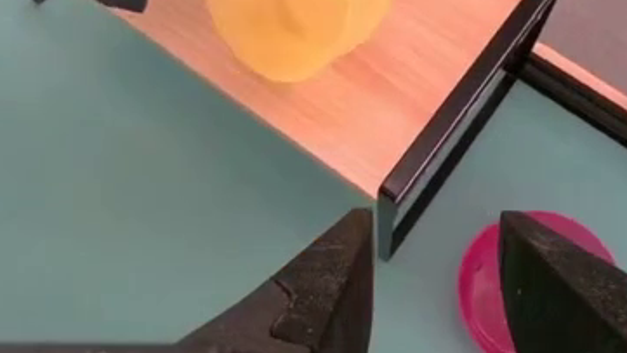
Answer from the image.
To grasp the pink bowl at (485, 294), the jaws have to slide right.
The approach depth from the fingertips to the pink bowl at (485, 294) is about 26.8 cm.
